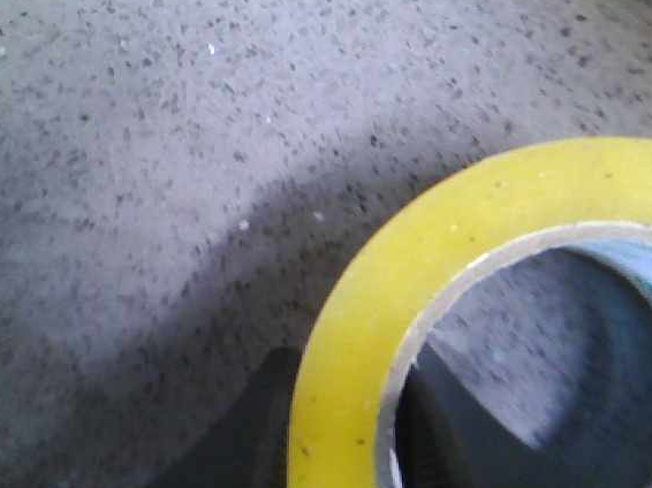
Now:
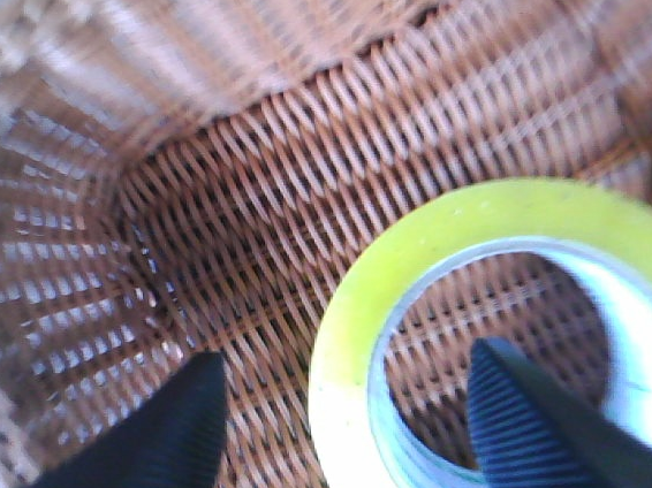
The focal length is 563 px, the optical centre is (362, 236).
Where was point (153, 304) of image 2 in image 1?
out of view
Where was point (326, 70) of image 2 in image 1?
out of view
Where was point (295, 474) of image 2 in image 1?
out of view
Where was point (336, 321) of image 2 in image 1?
moved
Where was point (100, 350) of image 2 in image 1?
out of view
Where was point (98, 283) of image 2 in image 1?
out of view
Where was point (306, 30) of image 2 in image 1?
out of view
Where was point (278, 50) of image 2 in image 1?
out of view
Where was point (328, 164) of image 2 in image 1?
out of view
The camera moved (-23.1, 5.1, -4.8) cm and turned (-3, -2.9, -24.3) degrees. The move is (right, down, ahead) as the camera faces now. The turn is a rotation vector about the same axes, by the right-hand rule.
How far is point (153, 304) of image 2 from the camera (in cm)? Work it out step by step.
Same point in image 1: out of view, so can't triangulate
Estimated depth ≈ 21.1 cm
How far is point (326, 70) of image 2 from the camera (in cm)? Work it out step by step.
Same point in image 1: out of view, so can't triangulate
Estimated depth ≈ 20.5 cm
